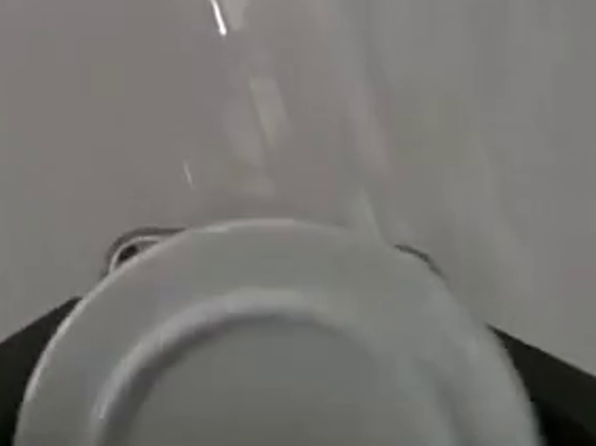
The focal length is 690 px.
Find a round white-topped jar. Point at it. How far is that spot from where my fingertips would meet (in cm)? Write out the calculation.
Where the fingertips would meet: pixel (259, 333), depth ≈ 11.0 cm
Round white-topped jar: pixel (277, 409), depth ≈ 7.0 cm
Forward = object depth - fingertip depth = 7.0 - 11.0 = -4.0 cm
Right of the fingertips ≈ -0.2 cm
Down from the fingertips ≈ 0.1 cm
Distance = sqrt(forward^2 + right^2 + down^2) = sqrt((-4.0)^2 + (-0.2)^2 + 0.1^2) = 4.0 cm
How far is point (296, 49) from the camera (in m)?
0.17
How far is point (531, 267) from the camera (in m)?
0.17
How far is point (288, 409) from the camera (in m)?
0.07
